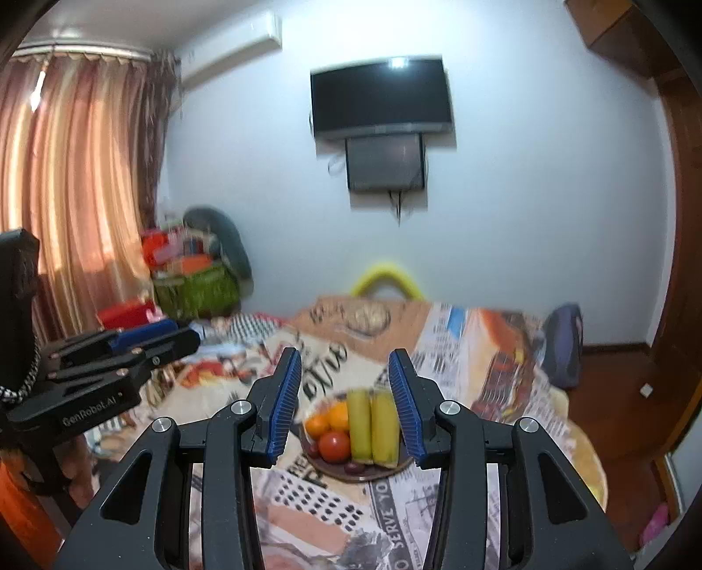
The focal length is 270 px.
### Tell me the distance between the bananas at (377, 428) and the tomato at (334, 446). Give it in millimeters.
67 mm

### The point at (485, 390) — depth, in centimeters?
46.2 cm

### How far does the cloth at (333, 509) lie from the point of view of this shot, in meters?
0.258 m

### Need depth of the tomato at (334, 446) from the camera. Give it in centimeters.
32.9 cm

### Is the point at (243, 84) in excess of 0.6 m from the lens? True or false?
true

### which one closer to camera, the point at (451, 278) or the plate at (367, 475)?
the plate at (367, 475)

